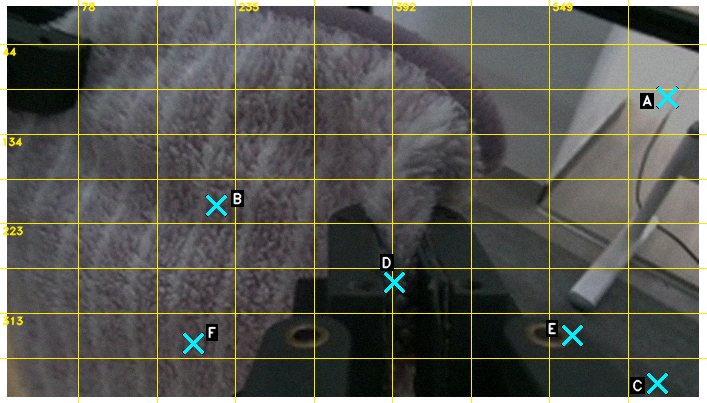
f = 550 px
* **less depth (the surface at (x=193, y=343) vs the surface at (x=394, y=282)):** The surface at (x=394, y=282).
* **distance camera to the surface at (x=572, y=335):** 7cm.
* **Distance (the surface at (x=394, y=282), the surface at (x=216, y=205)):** 5cm.
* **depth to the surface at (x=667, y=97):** 221cm.
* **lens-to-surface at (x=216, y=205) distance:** 12cm.
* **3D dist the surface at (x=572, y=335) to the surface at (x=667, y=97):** 251cm.
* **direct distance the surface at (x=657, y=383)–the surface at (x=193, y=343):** 141cm.
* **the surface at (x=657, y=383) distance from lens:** 125cm.
